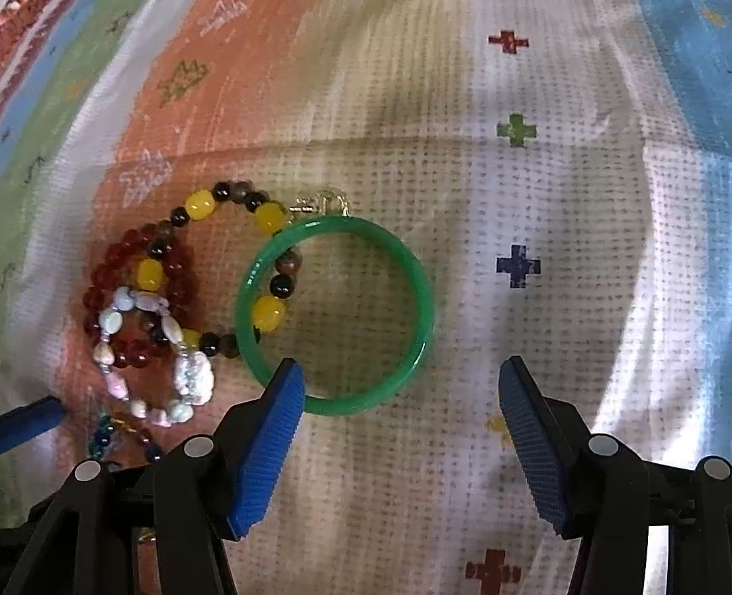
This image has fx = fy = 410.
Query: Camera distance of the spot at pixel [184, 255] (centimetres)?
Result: Roughly 17.6 centimetres.
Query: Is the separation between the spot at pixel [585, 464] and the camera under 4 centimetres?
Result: Nope
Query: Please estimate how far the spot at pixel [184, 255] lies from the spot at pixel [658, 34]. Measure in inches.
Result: Roughly 10.7 inches in a straight line.
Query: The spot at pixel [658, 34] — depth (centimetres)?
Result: I'd estimate 14.2 centimetres.
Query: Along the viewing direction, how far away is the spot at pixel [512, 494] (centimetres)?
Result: Approximately 12.3 centimetres.
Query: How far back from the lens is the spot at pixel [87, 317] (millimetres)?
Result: 178 millimetres, roughly.
